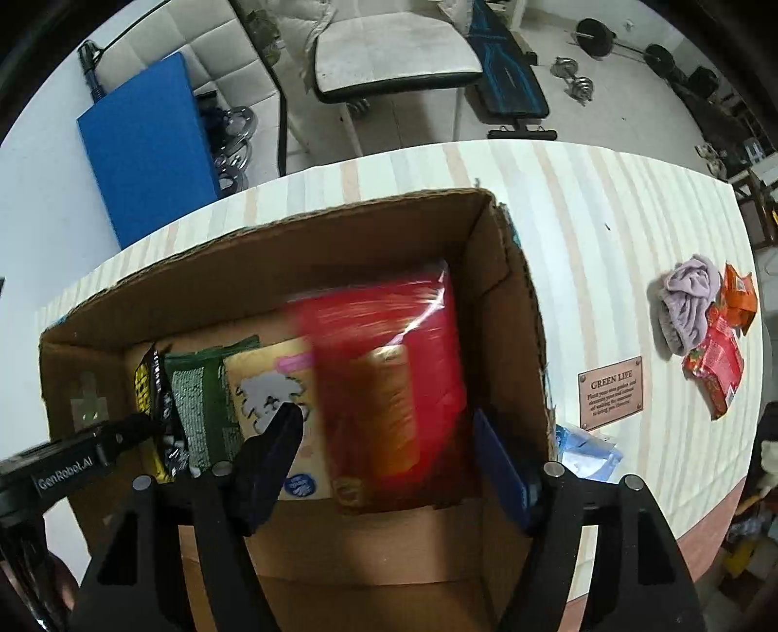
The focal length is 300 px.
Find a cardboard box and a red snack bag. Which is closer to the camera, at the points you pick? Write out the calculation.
Cardboard box: at (419, 569), depth ~ 17.8 cm
Red snack bag: at (384, 343), depth ~ 12.8 cm
Depths: 12.8 < 17.8
Answer: red snack bag
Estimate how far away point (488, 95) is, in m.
0.802
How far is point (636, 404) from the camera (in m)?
0.180
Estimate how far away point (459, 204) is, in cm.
9.3
